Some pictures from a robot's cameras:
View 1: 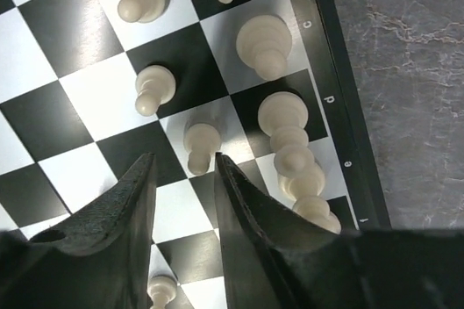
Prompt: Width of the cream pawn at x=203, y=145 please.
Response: 14 mm

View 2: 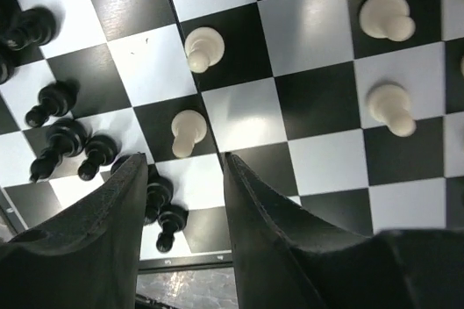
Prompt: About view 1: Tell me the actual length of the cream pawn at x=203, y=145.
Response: 22 mm

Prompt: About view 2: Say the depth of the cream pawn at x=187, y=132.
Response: 168 mm

